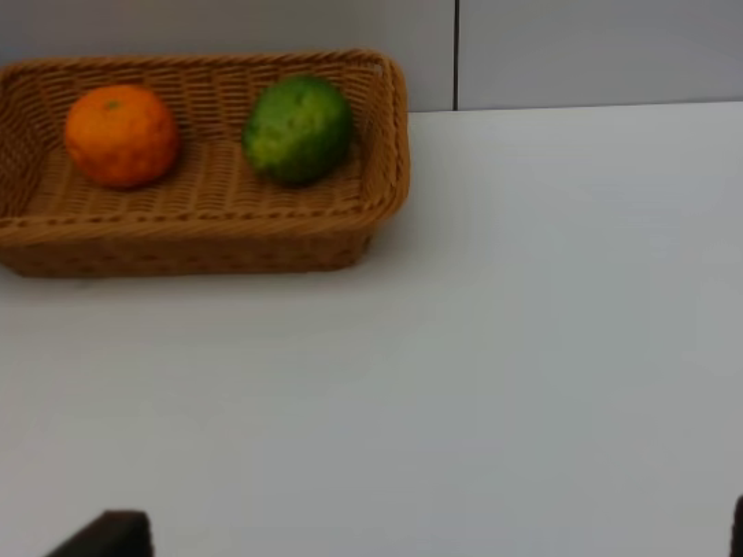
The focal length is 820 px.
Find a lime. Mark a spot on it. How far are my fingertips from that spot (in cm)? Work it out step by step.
Where the fingertips would meet: pixel (446, 546), depth ≈ 12.0 cm
Lime: pixel (299, 126), depth ≈ 55.9 cm
Ahead = object depth - fingertip depth = 55.9 - 12.0 = 43.9 cm
Right of the fingertips ≈ -8.2 cm
Down from the fingertips ≈ -17.1 cm
Straight-line distance = √(ahead² + right² + down²) = √(43.9² + (-8.2)² + (-17.1)²) = 47.8 cm
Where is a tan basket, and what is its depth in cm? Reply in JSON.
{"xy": [214, 218], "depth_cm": 49.1}
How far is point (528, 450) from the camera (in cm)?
45.0
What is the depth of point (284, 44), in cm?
64.1
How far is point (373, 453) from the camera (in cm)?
45.0
